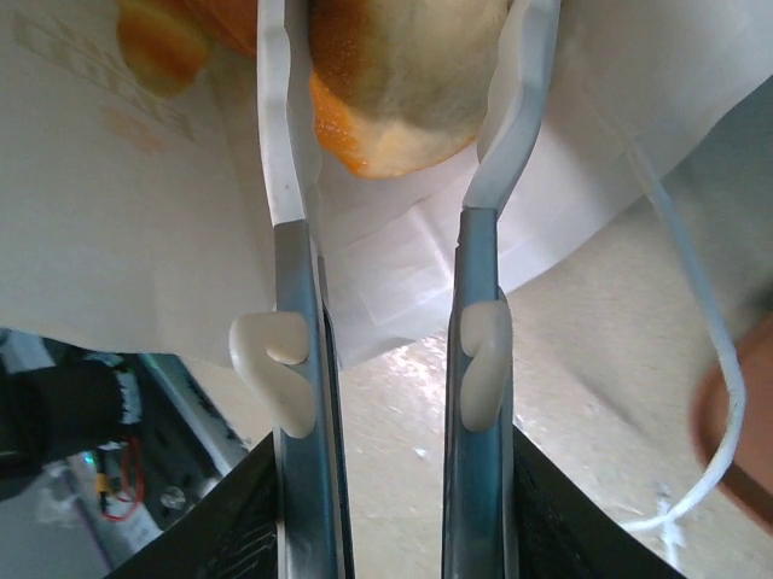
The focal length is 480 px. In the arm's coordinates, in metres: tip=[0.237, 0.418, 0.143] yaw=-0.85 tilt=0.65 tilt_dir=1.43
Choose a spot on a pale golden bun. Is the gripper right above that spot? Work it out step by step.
Pale golden bun: pixel (400, 85)
Where the gripper would land: (394, 447)
Error right in the image ≈ -0.016 m
Error up in the image ≈ 0.090 m
Image right, in the arm's axes = (cos(yaw), sin(yaw)) = (cos(-0.85), sin(-0.85)) = (0.660, -0.751)
Image up, in the arm's axes = (-sin(yaw), cos(yaw)) = (0.751, 0.660)
Move = error right * image right + error up * image up = -0.016 * (0.660, -0.751) + 0.090 * (0.751, 0.660) = (0.057, 0.071) m
Goal = tip + move = (0.237, 0.418) + (0.057, 0.071) = (0.294, 0.489) m
Distance to move = sqrt(0.057^2 + 0.071^2) = 0.091 m
Lined up (within 0.02 m)? 0.091 >= 0.02, so no
